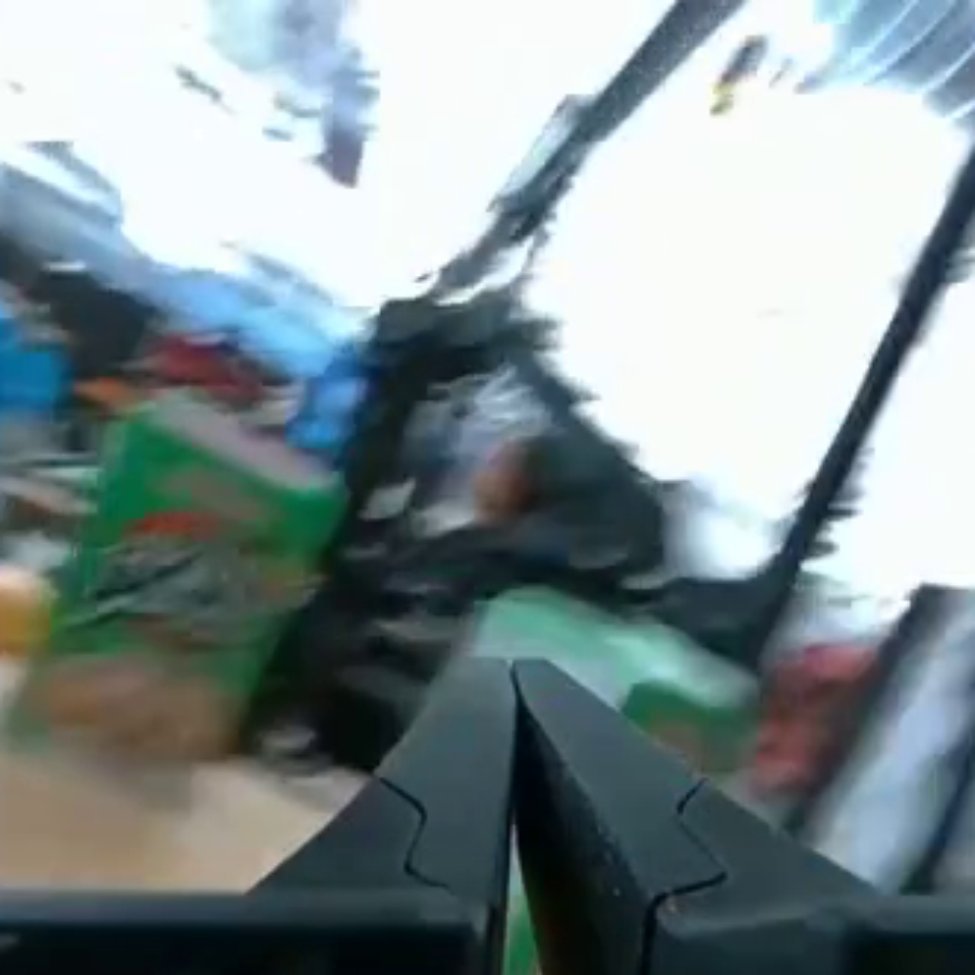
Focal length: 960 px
Moving the green box at 187,575 which way, left or right, would make it more off-centre in the picture?
1: right
2: left
Answer: 2
Dragging the green box at 187,575 to the right in the image: away from the centre or toward the centre?
1: toward the centre
2: away from the centre
Answer: 1
